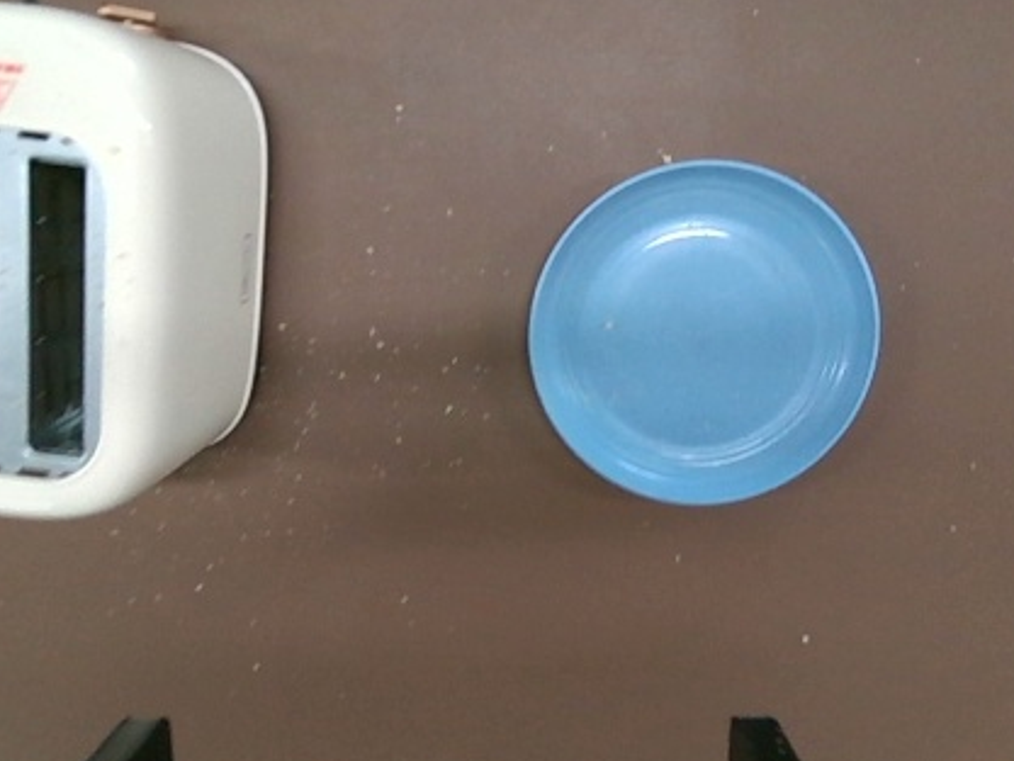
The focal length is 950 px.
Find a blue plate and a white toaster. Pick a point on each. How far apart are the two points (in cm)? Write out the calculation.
Blue plate: at (703, 331), depth ≈ 55.4 cm
White toaster: at (64, 164), depth ≈ 39.8 cm
Difference in the image plane ≈ 30.9 cm
Depth difference = 55.4 − 39.8 = 15.6 cm
Straight-line distance = √(difference in the image plane² + depth difference²) = √(30.9² + 15.6²) = 34.6 cm
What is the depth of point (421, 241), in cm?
55.3
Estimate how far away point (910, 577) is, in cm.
59.1
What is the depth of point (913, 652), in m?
0.602
